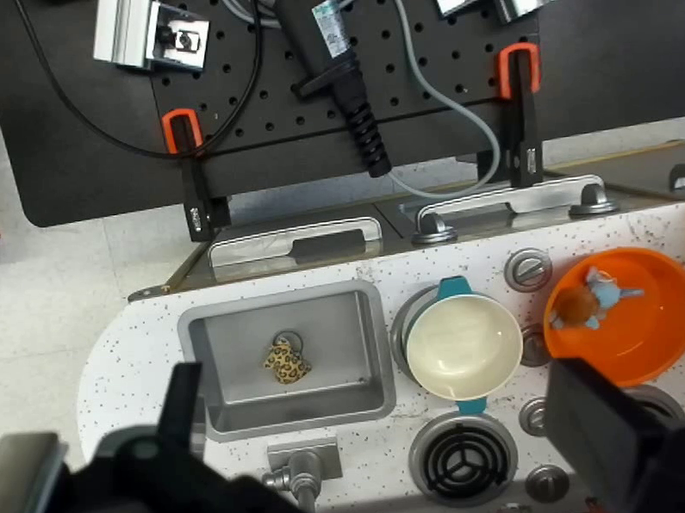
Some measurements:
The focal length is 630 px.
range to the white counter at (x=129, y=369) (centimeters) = 85.7
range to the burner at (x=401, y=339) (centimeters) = 76.9
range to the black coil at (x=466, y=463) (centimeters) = 79.8
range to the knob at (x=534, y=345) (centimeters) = 74.8
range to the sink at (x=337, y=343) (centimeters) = 87.0
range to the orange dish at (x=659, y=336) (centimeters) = 70.3
